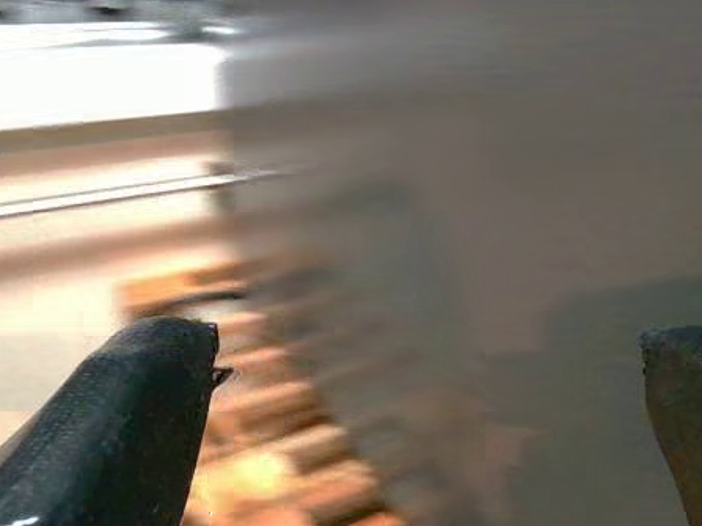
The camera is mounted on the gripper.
hey which is further back, the point at column 40, row 440 or the point at column 226, row 463
Tell me briefly.

That would be the point at column 226, row 463.

In this image, is the point at column 272, row 393 over 0.8 metres away from the camera?

Nope.

From the camera's point of view, how much farther is the point at column 124, row 90 than the point at column 156, row 413? A rough figure will do. Tell me briefly.

The point at column 124, row 90 is 0.35 metres farther back.

Depth reading at the point at column 398, row 503? A rough figure will do. Tell me briefly.

That's 0.30 metres.

depth of the point at column 149, row 134
A rough figure will do. Tell me briefly.

Roughly 0.45 metres from the viewpoint.

how far apart the point at column 124, row 90 and the point at column 40, row 440
A rough figure will do. Tell me briefly.

I get 0.40 metres.

